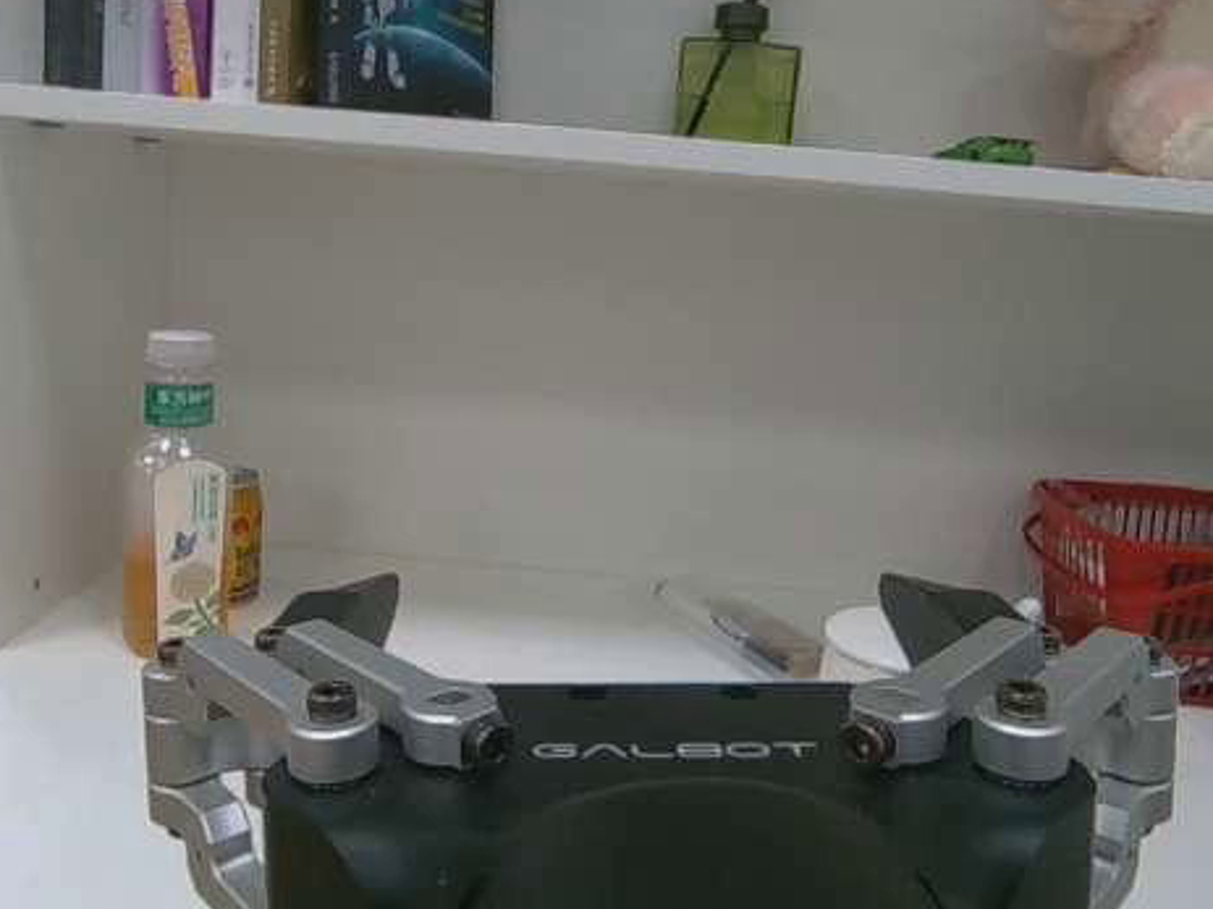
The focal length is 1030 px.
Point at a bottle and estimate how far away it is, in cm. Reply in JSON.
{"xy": [174, 488], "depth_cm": 62.6}
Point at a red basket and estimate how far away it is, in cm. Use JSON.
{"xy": [1203, 572], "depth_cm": 66.9}
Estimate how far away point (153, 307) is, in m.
0.815
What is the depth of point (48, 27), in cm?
63.1
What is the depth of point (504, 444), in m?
0.848
